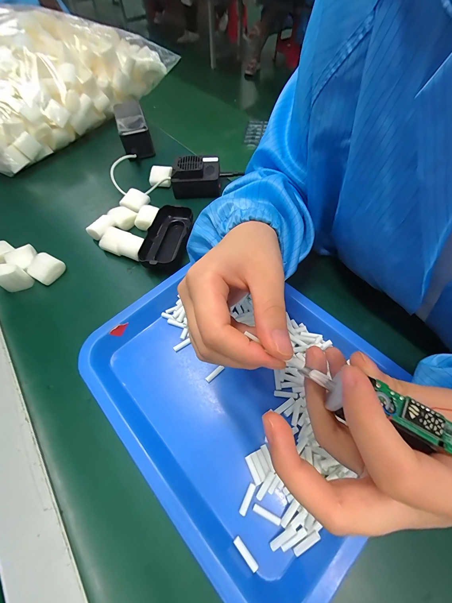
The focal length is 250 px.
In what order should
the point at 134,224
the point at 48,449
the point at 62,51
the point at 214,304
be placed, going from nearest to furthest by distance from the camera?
the point at 214,304, the point at 48,449, the point at 134,224, the point at 62,51

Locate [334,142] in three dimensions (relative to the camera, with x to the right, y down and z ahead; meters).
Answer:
(0.096, -0.140, 0.224)

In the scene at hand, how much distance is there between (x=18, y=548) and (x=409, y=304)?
38.6cm

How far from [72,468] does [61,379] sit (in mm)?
94

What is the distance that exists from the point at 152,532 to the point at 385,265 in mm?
307

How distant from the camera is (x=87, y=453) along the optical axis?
239 millimetres

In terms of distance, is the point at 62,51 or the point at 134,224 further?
the point at 62,51

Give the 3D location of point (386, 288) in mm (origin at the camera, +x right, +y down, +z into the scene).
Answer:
(158, -12, 249)

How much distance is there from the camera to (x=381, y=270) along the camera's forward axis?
0.24 metres

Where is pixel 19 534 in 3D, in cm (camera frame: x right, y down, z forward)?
(-16.6, 18.8, 20.4)

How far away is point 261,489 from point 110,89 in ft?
2.41

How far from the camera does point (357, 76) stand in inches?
7.29

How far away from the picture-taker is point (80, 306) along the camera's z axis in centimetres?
35.0

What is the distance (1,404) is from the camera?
0.852 feet

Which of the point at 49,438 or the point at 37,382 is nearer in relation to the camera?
the point at 49,438

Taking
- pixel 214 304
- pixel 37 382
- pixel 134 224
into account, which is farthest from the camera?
pixel 134 224

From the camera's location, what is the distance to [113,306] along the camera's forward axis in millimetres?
347

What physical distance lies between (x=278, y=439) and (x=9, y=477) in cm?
26.2

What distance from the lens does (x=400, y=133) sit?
6.93 inches

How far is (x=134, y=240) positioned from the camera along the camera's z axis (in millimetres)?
353

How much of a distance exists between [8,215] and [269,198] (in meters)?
0.49

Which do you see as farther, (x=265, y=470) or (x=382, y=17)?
(x=265, y=470)

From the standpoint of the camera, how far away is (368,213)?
0.22 meters
